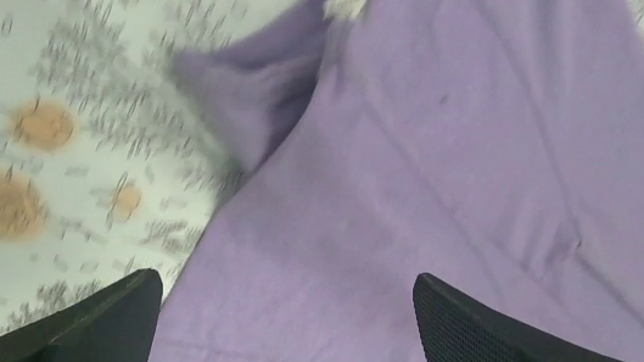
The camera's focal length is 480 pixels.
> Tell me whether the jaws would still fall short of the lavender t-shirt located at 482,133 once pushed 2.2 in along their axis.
yes
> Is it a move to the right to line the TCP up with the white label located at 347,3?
yes
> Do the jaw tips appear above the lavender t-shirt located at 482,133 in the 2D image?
no
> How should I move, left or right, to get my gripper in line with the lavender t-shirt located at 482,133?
right
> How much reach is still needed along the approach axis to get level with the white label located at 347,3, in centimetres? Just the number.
13.3
